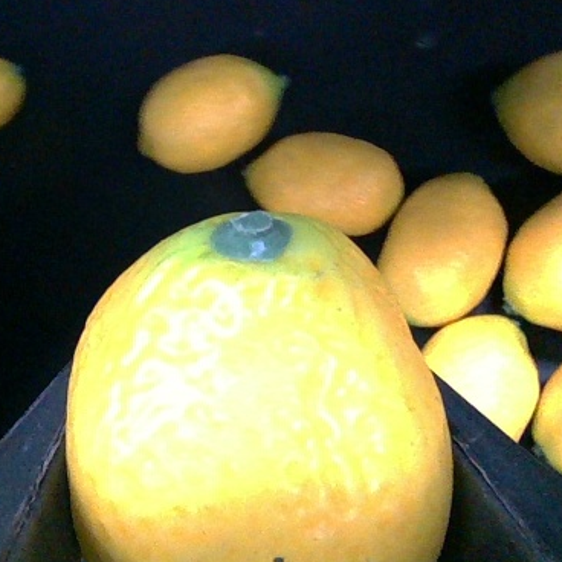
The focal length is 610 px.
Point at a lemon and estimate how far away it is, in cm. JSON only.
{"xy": [257, 403], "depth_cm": 6.6}
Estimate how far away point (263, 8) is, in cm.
39.9
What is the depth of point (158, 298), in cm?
7.5
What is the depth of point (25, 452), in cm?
7.1
